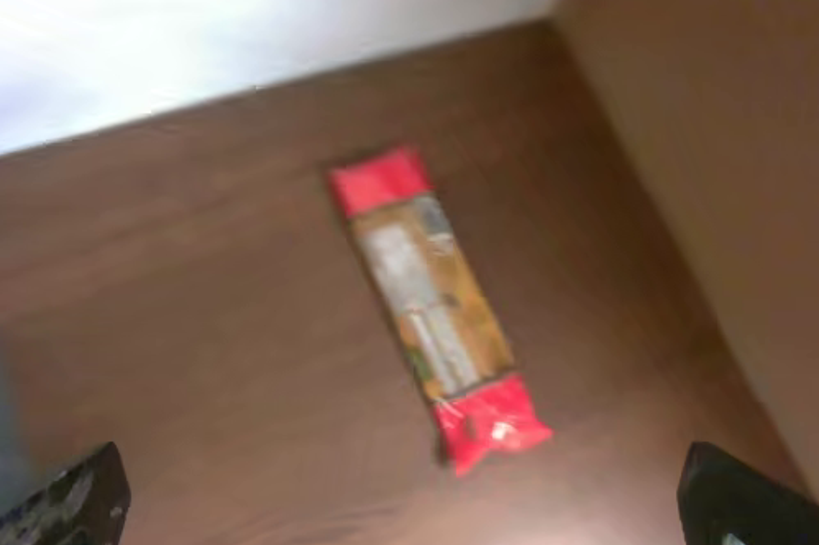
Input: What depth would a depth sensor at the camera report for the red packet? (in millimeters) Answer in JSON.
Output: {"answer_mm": 461}
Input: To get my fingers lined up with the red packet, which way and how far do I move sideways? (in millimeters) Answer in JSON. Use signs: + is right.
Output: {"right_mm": 24}
